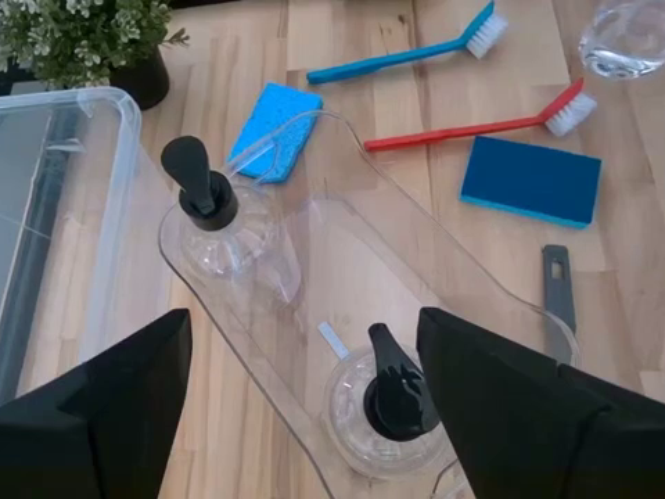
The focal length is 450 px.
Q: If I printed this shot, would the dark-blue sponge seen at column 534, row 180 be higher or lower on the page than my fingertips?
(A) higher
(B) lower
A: (A) higher
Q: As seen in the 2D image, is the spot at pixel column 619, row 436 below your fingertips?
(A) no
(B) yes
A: (B) yes
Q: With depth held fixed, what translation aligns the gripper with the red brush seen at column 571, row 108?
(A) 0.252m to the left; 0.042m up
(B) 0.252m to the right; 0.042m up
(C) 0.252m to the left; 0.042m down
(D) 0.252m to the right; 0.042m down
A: (B) 0.252m to the right; 0.042m up
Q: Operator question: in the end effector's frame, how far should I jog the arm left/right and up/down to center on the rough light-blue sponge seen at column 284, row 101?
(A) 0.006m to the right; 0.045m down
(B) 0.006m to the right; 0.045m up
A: (B) 0.006m to the right; 0.045m up
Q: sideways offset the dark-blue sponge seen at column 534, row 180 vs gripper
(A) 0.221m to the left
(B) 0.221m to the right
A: (B) 0.221m to the right
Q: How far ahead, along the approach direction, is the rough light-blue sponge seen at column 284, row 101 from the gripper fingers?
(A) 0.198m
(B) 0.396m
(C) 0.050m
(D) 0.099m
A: (B) 0.396m
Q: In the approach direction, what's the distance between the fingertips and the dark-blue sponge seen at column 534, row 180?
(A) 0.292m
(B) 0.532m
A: (A) 0.292m
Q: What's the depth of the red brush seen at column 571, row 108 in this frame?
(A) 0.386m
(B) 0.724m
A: (A) 0.386m
